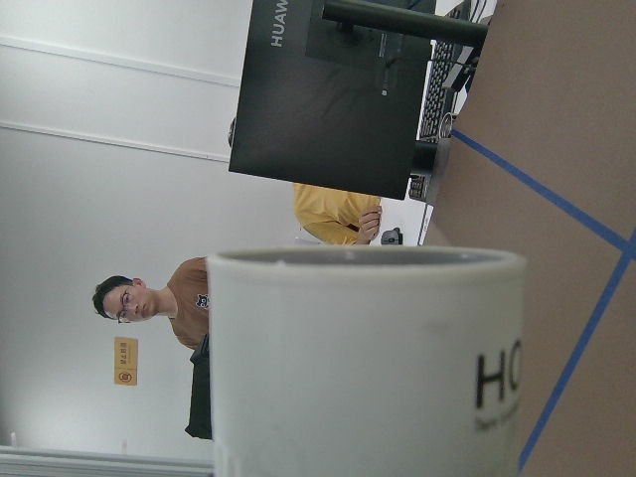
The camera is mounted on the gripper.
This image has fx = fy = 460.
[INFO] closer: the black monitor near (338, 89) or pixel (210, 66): the black monitor near (338, 89)
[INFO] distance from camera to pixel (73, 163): 2.6 meters
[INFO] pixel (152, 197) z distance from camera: 2.7 meters
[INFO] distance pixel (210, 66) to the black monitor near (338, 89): 1.9 meters
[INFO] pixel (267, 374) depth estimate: 0.1 meters
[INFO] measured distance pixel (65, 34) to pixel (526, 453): 2.7 meters
